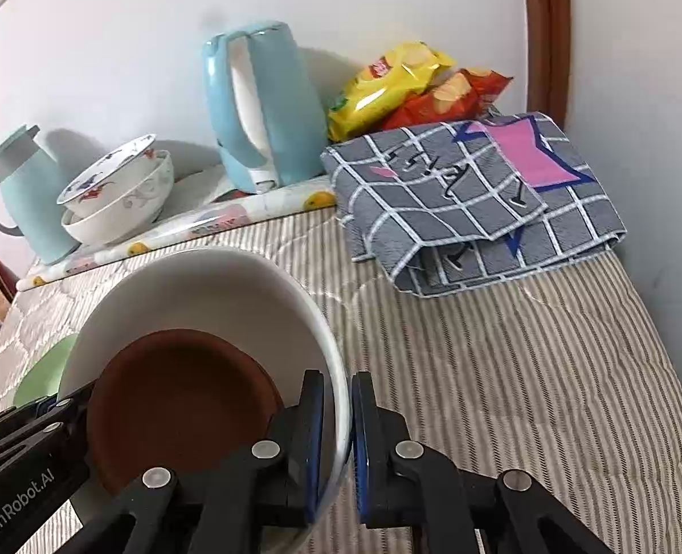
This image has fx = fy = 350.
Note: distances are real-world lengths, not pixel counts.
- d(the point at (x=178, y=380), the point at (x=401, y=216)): 7.9 inches
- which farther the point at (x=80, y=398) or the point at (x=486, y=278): The point at (x=486, y=278)
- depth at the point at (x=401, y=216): 10.4 inches
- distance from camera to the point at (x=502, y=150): 12.1 inches
